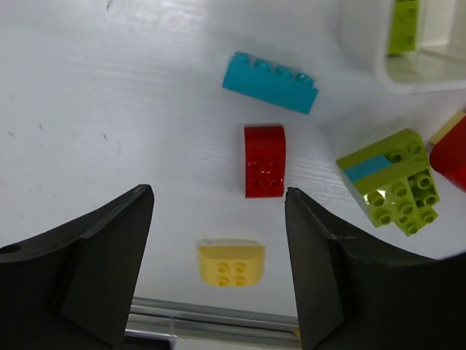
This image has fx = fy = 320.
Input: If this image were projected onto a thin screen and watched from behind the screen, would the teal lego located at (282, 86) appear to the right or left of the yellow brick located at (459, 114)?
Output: right
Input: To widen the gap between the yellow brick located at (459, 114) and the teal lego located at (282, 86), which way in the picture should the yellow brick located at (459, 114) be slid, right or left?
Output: right
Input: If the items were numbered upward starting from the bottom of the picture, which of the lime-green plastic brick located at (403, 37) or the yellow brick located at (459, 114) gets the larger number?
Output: the lime-green plastic brick
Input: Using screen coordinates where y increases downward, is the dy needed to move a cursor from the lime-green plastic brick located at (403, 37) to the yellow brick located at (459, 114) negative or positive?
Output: positive
